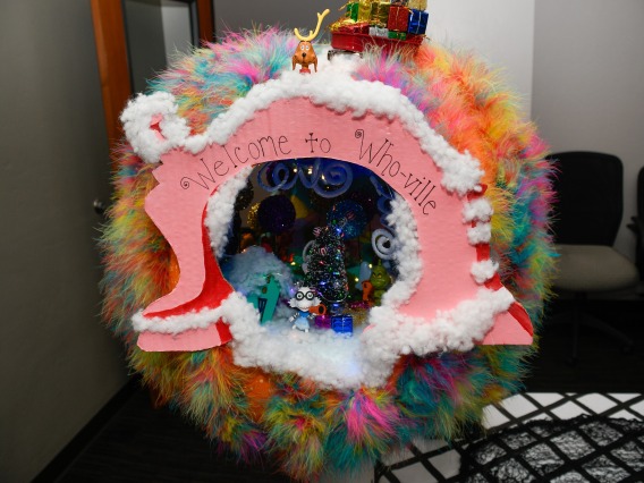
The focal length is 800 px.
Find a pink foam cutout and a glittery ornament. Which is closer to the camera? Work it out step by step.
Pink foam cutout: at (315, 142), depth ≈ 87.0 cm
Glittery ornament: at (347, 218), depth ≈ 106.1 cm
Depths: 87.0 < 106.1
Closer to the camera: pink foam cutout
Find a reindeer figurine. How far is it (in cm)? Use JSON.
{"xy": [307, 48], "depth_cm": 88.0}
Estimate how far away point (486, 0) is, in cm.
118.4
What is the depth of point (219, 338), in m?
0.917
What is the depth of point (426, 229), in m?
0.869
